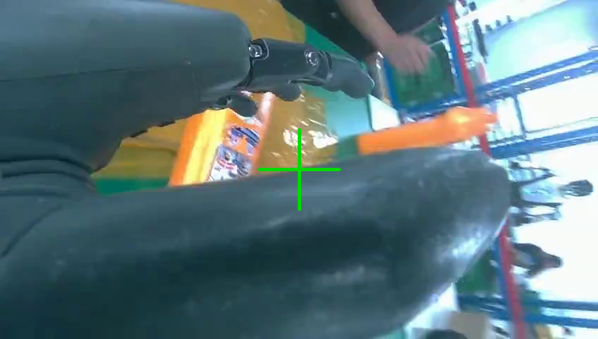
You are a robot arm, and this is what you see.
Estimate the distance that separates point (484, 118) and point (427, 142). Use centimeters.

10.8 cm.

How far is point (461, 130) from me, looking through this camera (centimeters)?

54.7 cm.

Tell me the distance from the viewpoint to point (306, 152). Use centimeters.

49.8 cm.

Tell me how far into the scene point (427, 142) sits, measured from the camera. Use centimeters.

57.4 cm.

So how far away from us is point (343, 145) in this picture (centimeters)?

59.8 cm.

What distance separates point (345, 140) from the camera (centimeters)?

60.8 cm.

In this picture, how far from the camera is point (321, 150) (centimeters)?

53.4 cm.

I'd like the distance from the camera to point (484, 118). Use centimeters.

55.1 cm.

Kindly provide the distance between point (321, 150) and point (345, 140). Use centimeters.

9.5 cm.

